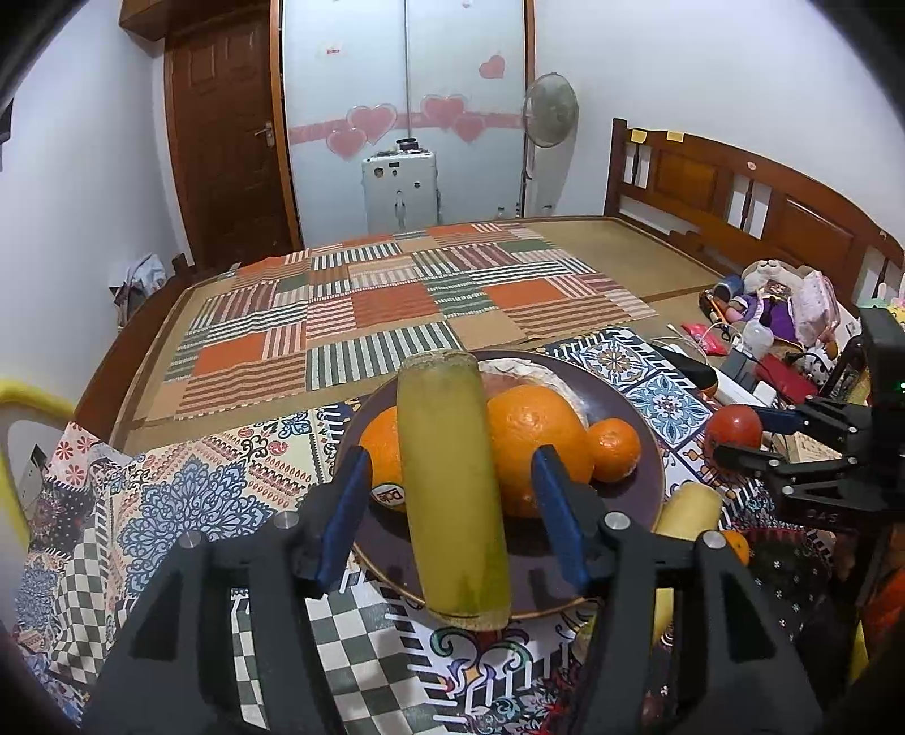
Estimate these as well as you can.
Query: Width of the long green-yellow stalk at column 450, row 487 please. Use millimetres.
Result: Roughly 35 millimetres.
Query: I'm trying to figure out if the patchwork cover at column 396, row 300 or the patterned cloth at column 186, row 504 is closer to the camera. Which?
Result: The patterned cloth is closer to the camera.
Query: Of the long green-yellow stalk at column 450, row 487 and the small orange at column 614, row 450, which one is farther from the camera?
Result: The small orange lies farther out.
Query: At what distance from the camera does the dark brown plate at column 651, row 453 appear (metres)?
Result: Close to 0.182 metres.
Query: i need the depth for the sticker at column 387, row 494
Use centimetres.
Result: It's about 15.4 centimetres away.
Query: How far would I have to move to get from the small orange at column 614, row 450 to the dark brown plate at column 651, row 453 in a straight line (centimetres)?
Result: approx 3.7 centimetres
